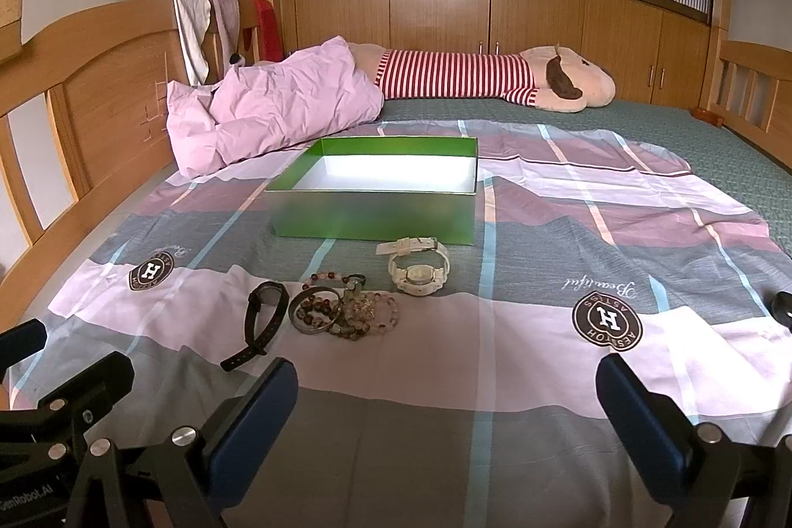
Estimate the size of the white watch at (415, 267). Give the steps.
Actual span ≈ 6.2 cm
Edge pixels: (408, 237), (423, 295)
Span in the image = √((423 − 408)² + (295 − 237)²) = 60 px
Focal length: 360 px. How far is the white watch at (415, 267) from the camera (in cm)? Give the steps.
Depth = focal length × actual span / span in the image = 360 × 6.2 / 60 = 37.2 cm
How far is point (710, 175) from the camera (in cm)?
69.7
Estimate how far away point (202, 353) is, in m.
0.294
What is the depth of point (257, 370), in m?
0.288
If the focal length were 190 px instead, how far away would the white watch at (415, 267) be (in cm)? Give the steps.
Depth = focal length × actual span / span in the image = 190 × 6.2 / 60 = 19.6 cm
